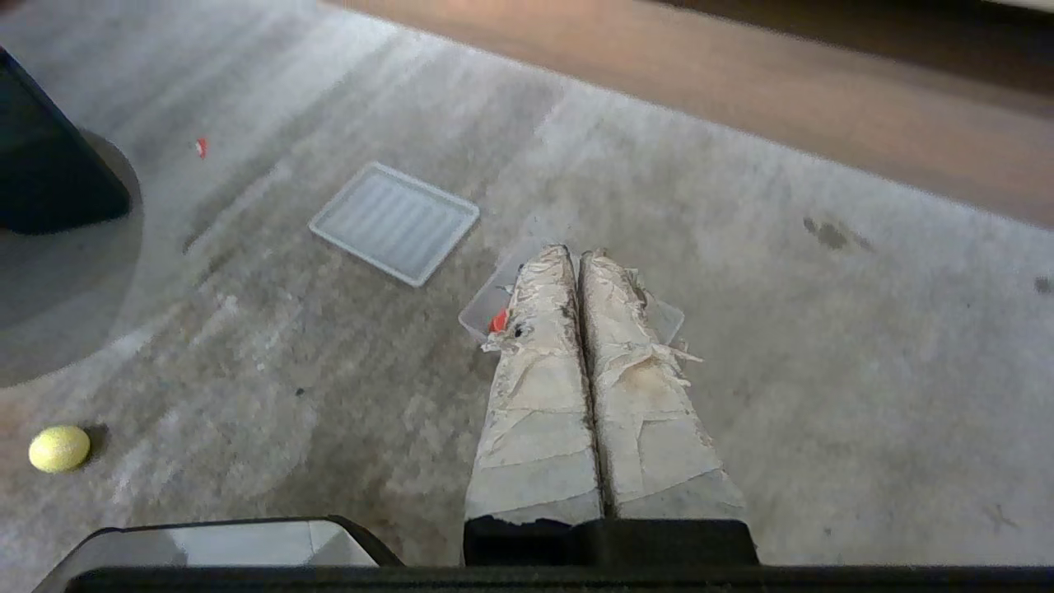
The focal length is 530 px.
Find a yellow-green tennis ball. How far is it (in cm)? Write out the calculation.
Position in the image: (60, 445)
Edge pixels: (59, 426), (59, 471)
Apparent size = 471 - 426 = 45 px
Real size ~ 6.4 cm
Distance = focal length * real size / apparent size = 530 * 6.4 / 45 = 75.4 cm
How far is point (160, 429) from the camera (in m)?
0.81
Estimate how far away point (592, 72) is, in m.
1.11
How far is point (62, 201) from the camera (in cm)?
99.1
